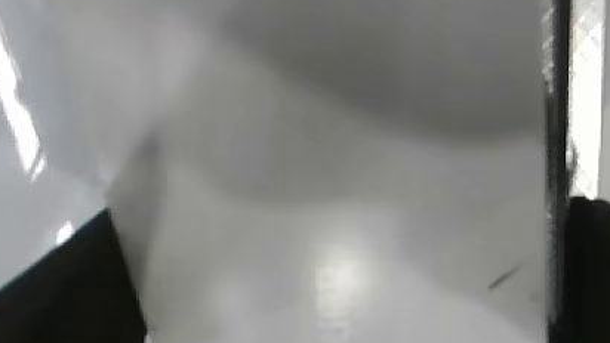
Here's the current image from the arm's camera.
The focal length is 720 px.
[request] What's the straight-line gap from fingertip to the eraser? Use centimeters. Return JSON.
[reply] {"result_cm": 3.0}
